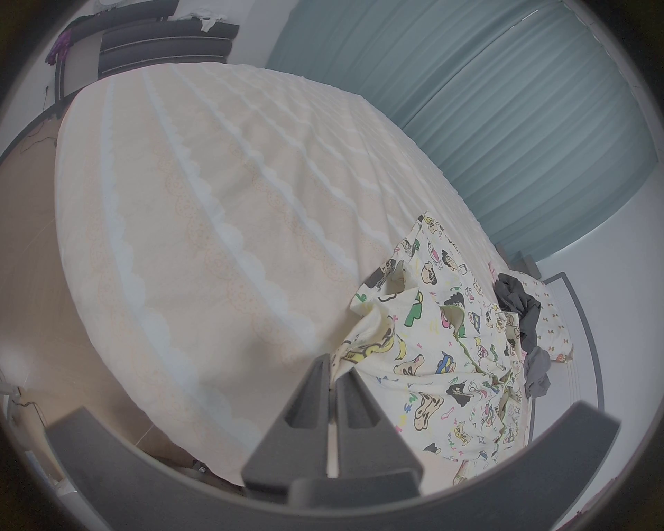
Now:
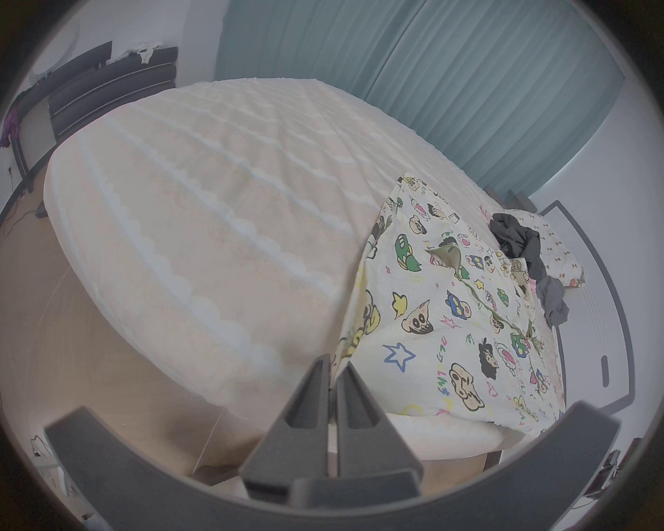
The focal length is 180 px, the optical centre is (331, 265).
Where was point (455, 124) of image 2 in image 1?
[482, 176]
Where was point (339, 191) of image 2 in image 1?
[354, 218]
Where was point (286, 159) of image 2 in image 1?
[305, 167]
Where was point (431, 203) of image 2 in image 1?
[445, 249]
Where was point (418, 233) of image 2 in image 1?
[428, 283]
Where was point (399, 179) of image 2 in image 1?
[420, 218]
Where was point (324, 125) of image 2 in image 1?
[357, 143]
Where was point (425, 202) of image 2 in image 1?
[440, 248]
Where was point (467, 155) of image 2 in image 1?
[486, 208]
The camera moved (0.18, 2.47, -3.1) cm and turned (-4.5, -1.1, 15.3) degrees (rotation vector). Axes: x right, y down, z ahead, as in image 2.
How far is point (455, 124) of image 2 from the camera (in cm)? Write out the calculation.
Match in image 1: (482, 176)
Lens distortion: too large to triangulate
Estimated depth ~ 98.0 cm
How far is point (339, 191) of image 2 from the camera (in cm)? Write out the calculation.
Match in image 1: (354, 218)
Lens distortion: small
With the camera's turn undone = (354, 218) rotated by (4.5, 1.1, -15.3) degrees = (343, 198)
Shift in y = 198 - 191 = 7 px, too small to triangulate
Estimated depth ~ 24.4 cm
